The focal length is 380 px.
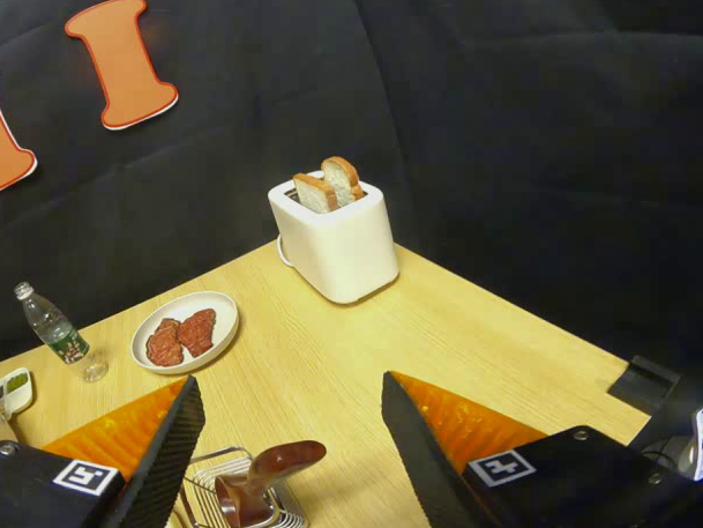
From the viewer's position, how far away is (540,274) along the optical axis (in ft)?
2.377

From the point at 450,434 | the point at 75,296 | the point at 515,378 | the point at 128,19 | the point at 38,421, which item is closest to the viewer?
the point at 450,434

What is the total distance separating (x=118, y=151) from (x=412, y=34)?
2.141ft

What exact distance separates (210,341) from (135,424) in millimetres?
450

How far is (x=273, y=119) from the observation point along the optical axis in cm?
69.5

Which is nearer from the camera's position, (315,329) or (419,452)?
(419,452)

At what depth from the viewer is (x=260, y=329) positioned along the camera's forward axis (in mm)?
535

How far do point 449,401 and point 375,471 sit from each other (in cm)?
25.0

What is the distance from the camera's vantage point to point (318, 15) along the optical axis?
63.1 cm

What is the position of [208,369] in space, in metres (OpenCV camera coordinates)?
(-0.197, 0.177, 0.482)

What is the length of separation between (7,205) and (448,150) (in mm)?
932

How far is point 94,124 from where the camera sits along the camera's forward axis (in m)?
0.516

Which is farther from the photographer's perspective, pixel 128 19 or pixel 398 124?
pixel 398 124

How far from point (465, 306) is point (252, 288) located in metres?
0.367

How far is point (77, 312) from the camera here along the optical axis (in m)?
0.653

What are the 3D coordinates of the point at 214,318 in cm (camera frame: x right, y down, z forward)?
(-22.0, 10.6, 56.9)

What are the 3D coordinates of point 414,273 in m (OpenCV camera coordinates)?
(0.098, 0.017, 0.562)

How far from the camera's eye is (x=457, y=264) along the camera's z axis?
2.915 feet

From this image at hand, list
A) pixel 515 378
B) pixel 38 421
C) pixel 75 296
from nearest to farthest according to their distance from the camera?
1. pixel 515 378
2. pixel 38 421
3. pixel 75 296

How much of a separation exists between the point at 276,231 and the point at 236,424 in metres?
0.524

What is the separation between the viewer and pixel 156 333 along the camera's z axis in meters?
0.551

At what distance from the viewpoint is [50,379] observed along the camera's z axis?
50.2 cm
